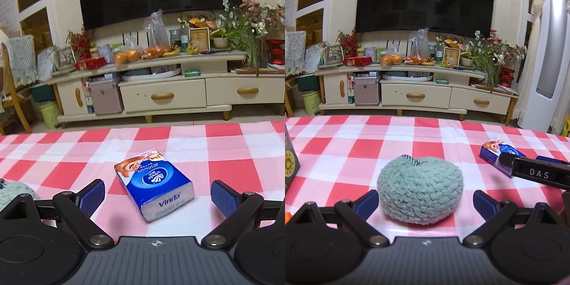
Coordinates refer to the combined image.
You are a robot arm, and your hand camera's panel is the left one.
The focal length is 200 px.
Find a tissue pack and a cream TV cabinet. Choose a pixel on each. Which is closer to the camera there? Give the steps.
Tissue pack: pixel (155, 184), depth ≈ 16.6 cm
Cream TV cabinet: pixel (169, 94), depth ≈ 116.1 cm
Comparison: 16.6 < 116.1
Closer: tissue pack
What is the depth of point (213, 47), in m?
1.123
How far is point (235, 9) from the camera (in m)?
1.036
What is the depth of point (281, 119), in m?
1.095
